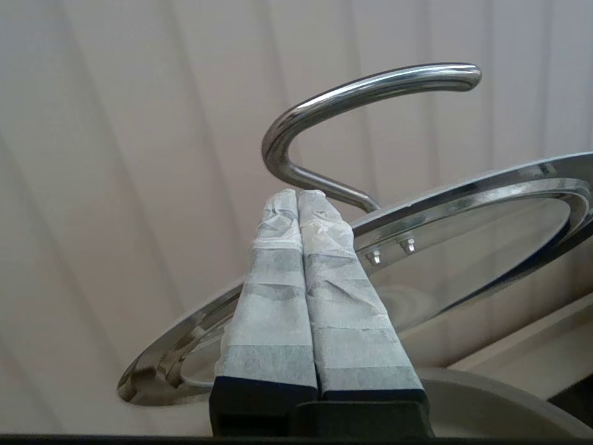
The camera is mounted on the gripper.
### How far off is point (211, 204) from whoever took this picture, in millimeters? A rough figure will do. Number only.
337

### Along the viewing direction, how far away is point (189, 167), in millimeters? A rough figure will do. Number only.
318

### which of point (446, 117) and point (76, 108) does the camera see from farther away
point (446, 117)

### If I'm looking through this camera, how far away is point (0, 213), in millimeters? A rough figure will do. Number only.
276

